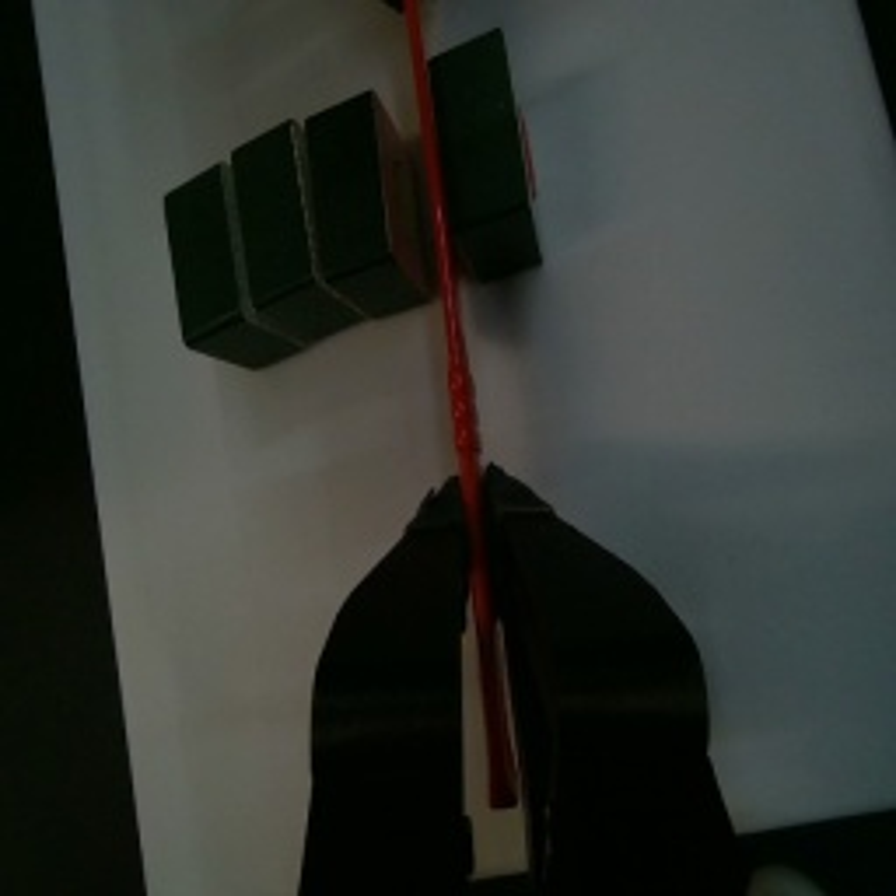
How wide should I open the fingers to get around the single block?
2.1cm.
